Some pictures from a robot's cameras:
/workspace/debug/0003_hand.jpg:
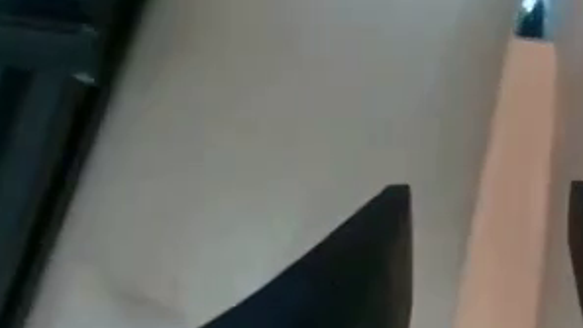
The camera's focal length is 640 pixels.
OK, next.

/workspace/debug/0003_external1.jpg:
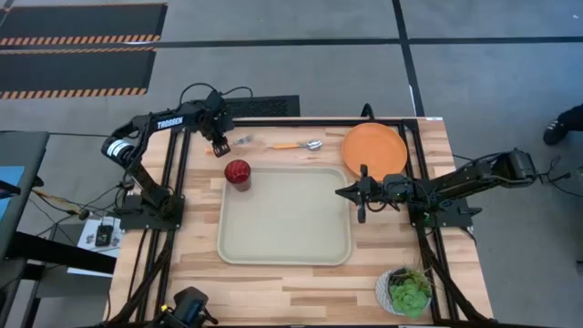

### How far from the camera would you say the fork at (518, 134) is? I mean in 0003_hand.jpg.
Around 0.124 metres

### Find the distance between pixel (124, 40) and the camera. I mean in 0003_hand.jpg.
Around 0.147 metres

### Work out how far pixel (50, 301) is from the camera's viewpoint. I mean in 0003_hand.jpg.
Around 0.165 metres

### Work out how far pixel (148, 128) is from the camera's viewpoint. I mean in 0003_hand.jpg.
Around 0.149 metres

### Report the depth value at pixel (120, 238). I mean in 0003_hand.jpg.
Around 0.156 metres

